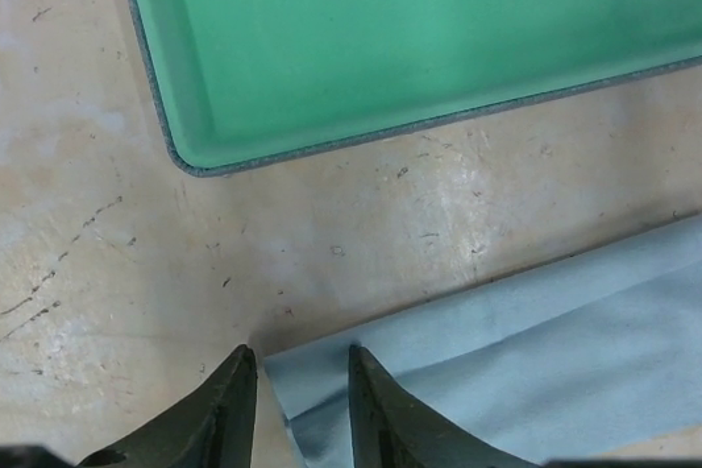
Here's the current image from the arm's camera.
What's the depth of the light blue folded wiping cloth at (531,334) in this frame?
approx. 15.3 cm
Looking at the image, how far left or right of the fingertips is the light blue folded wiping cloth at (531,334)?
right: 6.8 cm
